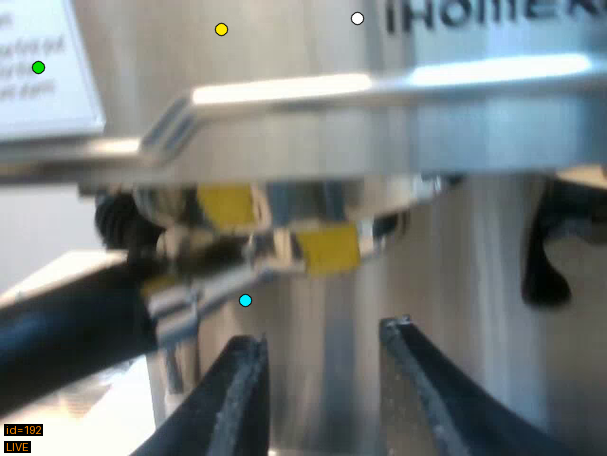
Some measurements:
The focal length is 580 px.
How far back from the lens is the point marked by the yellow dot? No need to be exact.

94mm

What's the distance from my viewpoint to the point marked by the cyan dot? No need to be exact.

243mm

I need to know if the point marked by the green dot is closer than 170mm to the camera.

yes

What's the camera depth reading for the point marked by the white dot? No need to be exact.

89mm

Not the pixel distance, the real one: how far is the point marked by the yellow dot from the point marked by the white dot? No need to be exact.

22mm

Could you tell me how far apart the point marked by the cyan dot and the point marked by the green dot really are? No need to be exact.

152mm

